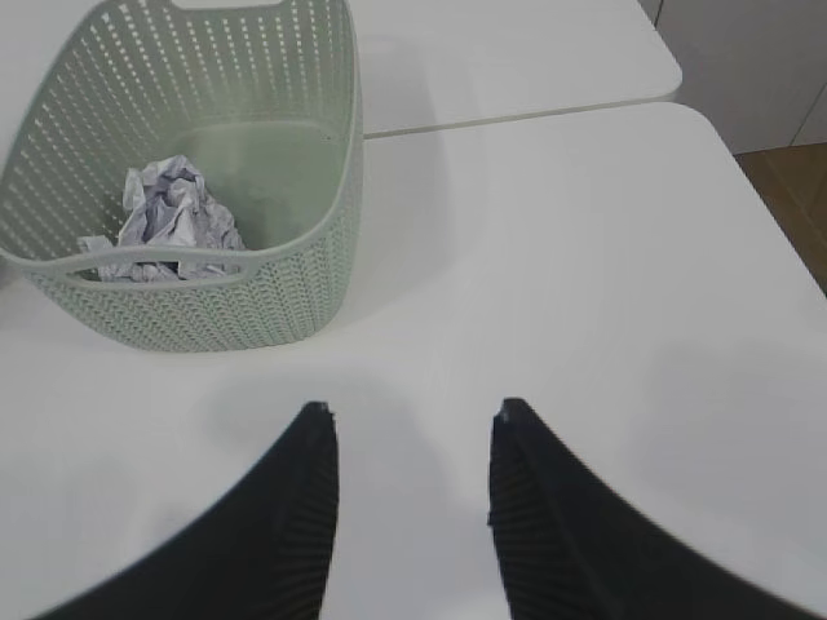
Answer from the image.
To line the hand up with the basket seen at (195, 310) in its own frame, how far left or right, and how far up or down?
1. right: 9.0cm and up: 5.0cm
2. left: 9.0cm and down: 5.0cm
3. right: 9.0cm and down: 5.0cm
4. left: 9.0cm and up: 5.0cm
2.
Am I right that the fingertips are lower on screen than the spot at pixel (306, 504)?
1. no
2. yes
1.
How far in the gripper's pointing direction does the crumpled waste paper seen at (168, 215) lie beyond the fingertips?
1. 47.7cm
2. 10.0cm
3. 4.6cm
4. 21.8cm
4.
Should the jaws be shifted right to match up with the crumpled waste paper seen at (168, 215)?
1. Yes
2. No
2.
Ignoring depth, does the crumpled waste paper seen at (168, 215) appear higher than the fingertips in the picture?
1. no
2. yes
2.
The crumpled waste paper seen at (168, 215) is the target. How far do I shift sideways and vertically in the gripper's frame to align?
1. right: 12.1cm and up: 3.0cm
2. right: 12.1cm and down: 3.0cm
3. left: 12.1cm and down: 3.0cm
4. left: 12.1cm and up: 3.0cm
3.
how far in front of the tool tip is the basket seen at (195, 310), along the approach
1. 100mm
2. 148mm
2.
